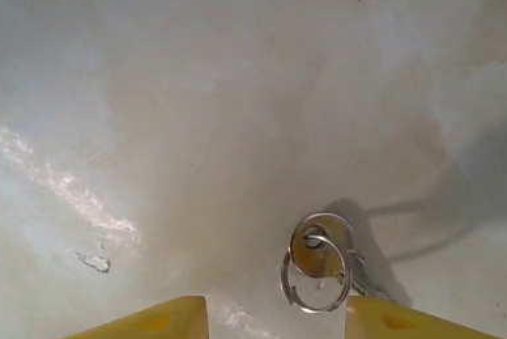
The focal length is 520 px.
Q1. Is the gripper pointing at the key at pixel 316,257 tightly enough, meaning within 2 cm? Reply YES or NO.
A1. YES

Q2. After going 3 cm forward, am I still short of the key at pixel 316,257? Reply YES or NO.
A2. NO

